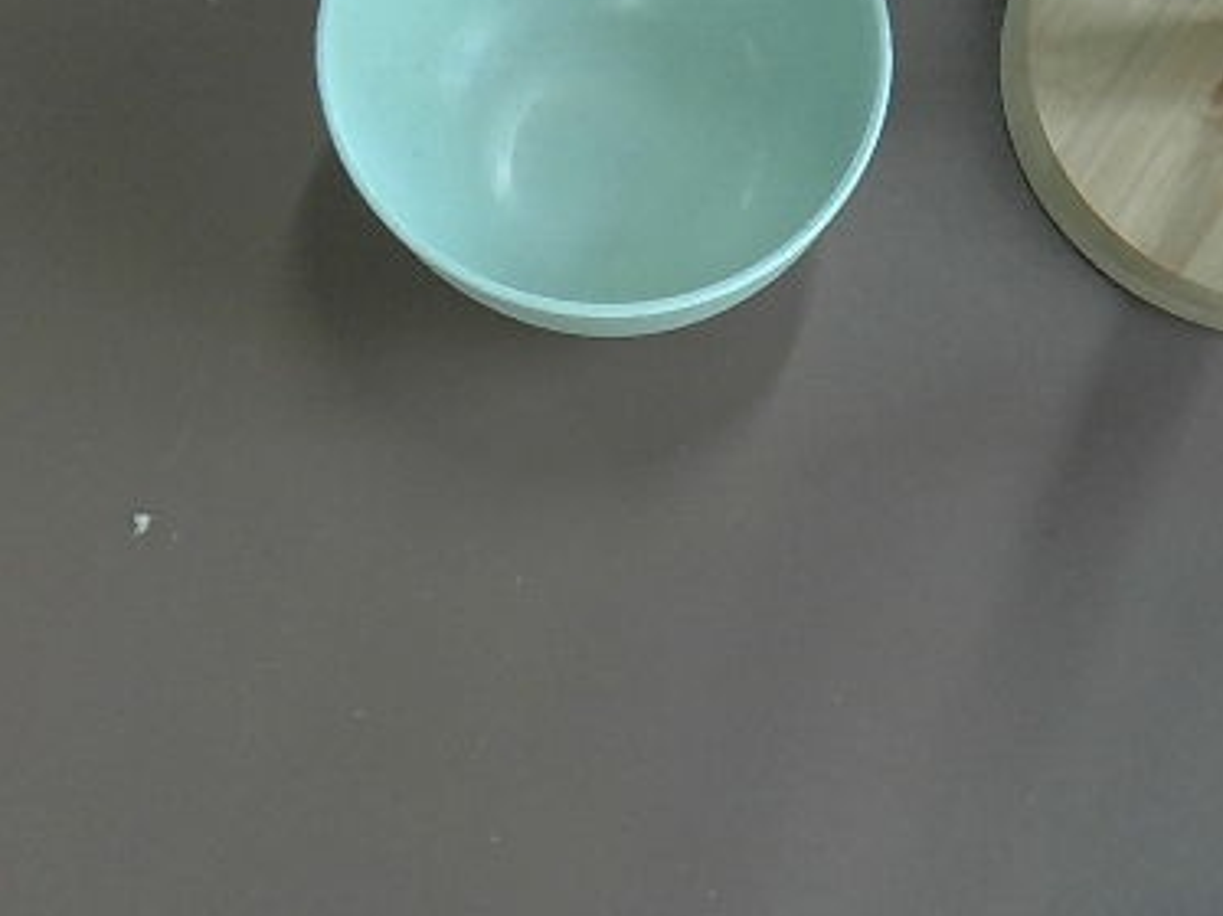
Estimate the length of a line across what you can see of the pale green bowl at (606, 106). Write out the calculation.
True size ≈ 12.9 cm
Edge pixels: (325, 114), (884, 114)
Size in the image = 884 − 325 = 559 px
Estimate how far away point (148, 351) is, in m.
0.396
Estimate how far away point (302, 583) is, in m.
0.387
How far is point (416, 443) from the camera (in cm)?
39.4
